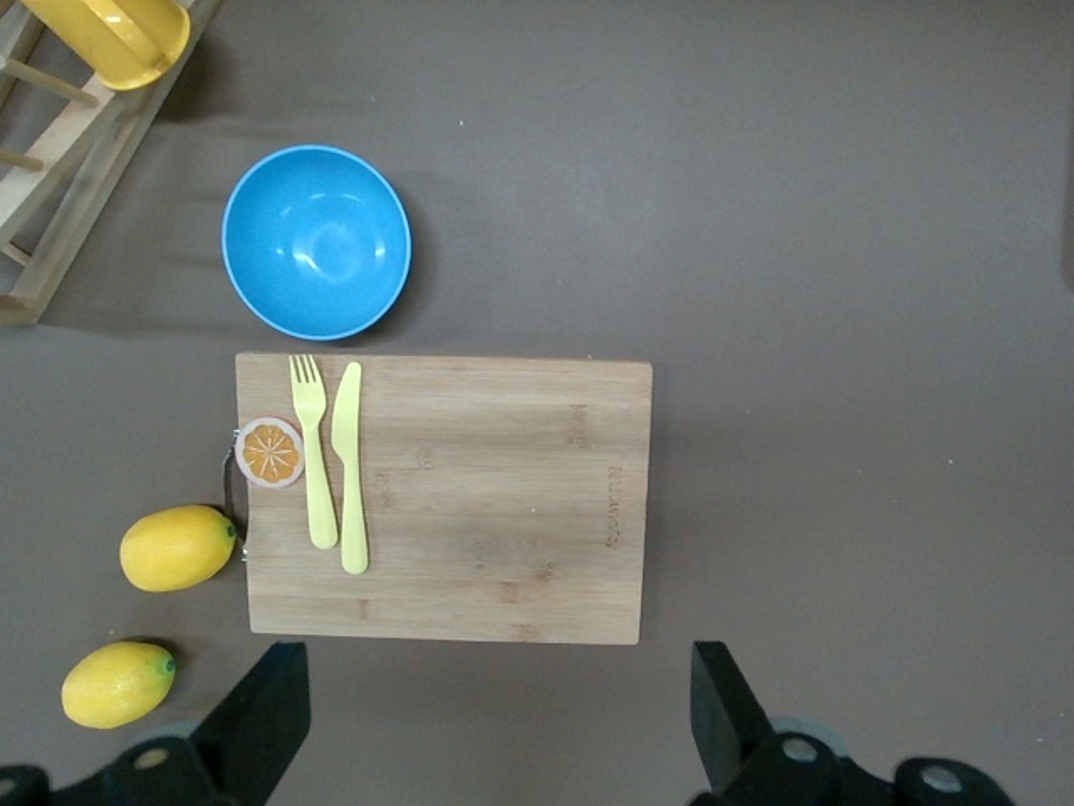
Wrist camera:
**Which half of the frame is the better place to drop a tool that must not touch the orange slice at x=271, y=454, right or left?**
right

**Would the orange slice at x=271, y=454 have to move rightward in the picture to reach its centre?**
yes

